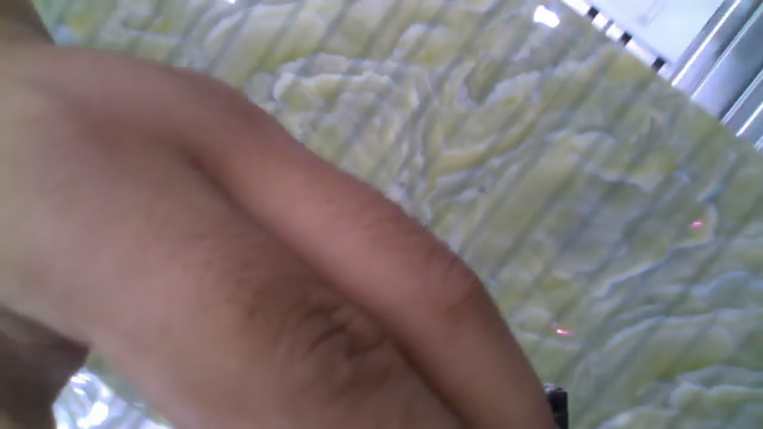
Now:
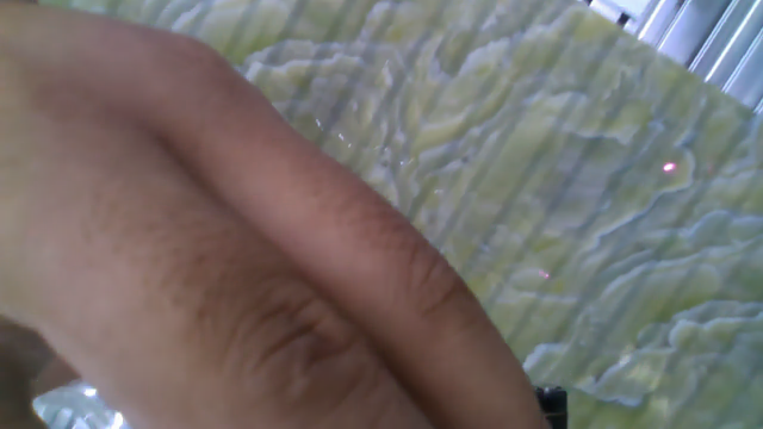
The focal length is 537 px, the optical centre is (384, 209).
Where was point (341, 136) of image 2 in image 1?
[362, 151]
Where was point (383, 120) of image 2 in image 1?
[404, 141]
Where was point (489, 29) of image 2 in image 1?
[521, 60]
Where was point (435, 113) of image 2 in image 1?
[457, 139]
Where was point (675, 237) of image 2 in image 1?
[688, 294]
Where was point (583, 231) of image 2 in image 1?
[595, 276]
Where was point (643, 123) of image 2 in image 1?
[668, 172]
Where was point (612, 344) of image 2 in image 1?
[612, 396]
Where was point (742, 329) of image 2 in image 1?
[747, 399]
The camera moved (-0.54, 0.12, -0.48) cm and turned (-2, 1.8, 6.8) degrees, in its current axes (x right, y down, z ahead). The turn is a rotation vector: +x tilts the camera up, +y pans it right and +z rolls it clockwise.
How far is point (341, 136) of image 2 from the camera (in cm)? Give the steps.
Same point in image 1: (362, 151)
Lens distortion: small
Without the rotation = (362, 151) rotated by (2, -1.8, -6.8) degrees = (337, 136)
Disparity in x = 337 − 341 = -4 px, too small to triangulate
Estimated depth ≈ 54.1 cm
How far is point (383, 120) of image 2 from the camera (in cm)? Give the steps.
Same point in image 1: (404, 141)
Lens distortion: small
Without the rotation = (404, 141) rotated by (2, -1.8, -6.8) degrees = (378, 121)
Disparity in x = 378 − 383 = -5 px, too small to triangulate
Estimated depth ≈ 53.9 cm
